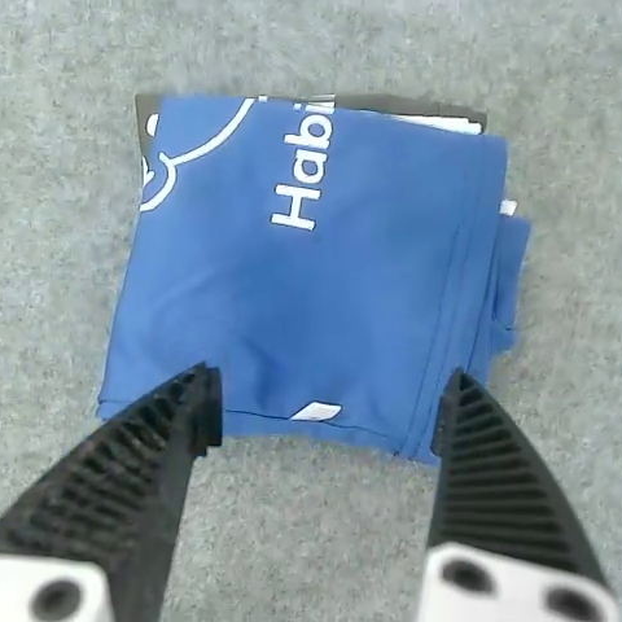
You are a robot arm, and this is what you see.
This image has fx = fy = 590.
the blue cloth seen at (325, 253) width, estimated (millimetres): 167
